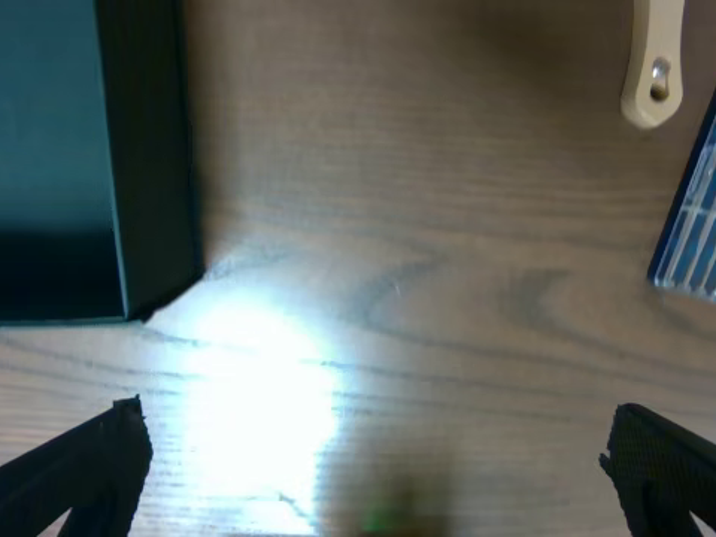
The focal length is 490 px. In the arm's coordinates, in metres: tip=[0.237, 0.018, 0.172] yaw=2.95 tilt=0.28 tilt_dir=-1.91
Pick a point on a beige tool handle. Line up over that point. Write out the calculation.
Beige tool handle: at (652, 96)
Going straight down, the gripper lands at: (362, 277)
Offset right in the image ~ 0.154 m
Offset up in the image ~ 0.100 m
Image right, in the arm's axes = (cos(yaw), sin(yaw)) = (cos(2.95), sin(2.95)) = (-0.982, 0.190)
Image up, in the arm's axes = (-sin(yaw), cos(yaw)) = (-0.190, -0.982)
Move = offset right * image right + offset up * image up = 0.154 * (-0.982, 0.190) + 0.100 * (-0.190, -0.982) = (-0.170, -0.069) m
Target = tip + move = (0.237, 0.018) + (-0.170, -0.069) = (0.067, -0.051) m
Length of the move = sqrt((-0.170)**2 + (-0.069)**2) = 0.183 m
Lined up before moving (within 0.02 m)? 0.183 >= 0.02, so no
